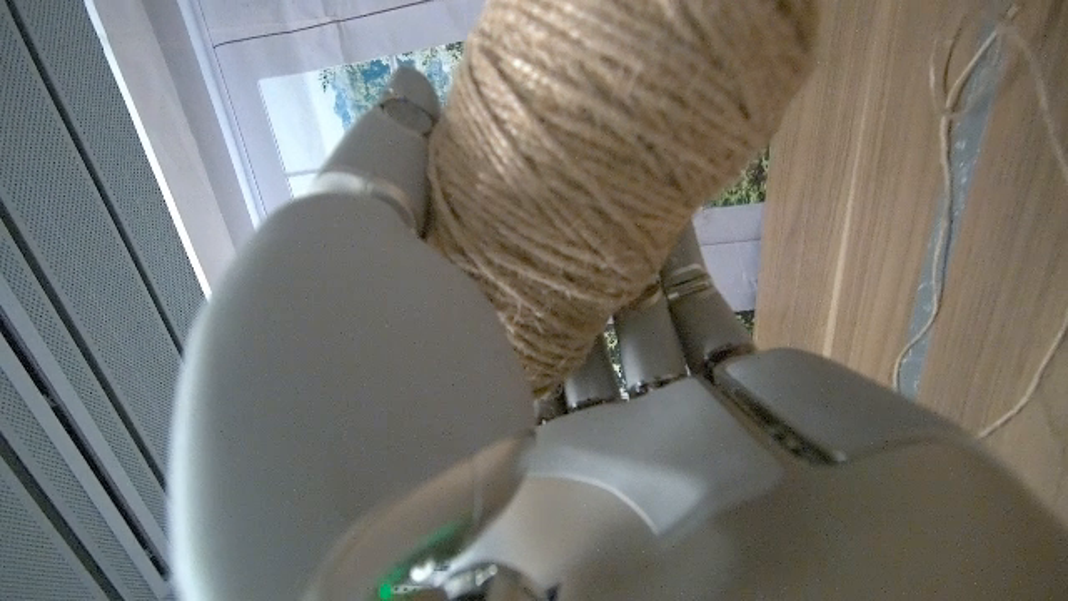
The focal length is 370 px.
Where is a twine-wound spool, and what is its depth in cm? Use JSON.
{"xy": [621, 97], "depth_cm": 6.2}
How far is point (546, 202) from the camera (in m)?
0.07
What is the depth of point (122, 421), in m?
1.00
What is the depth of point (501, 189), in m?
0.07
